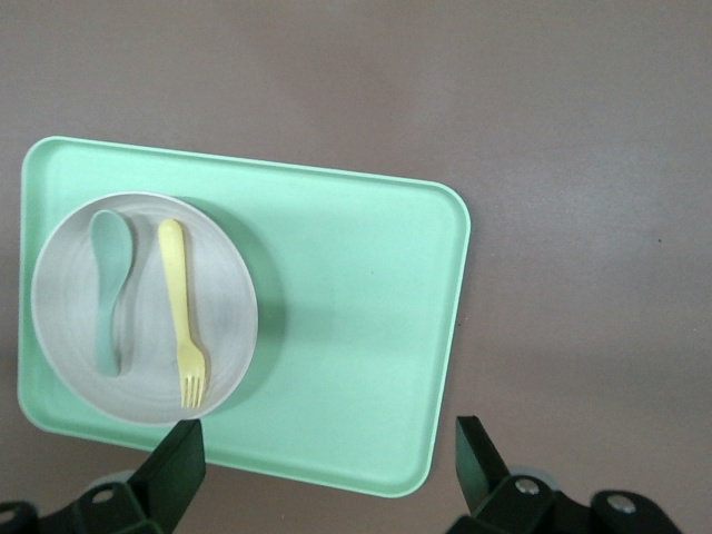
Measured from the camera, the point at (387, 284) is 35cm away.
Relative to the camera, the point at (651, 326) sits at a depth of 33cm.
The point at (407, 49) sits 33cm from the camera.
The camera depth at the point at (594, 485) is 35cm.
The distance from the camera to the point at (580, 197) comes out to 33cm.
The estimated depth of the point at (272, 86) from the camera is 34cm.
Seen from the camera, the point at (485, 151) lies at a depth of 33cm.
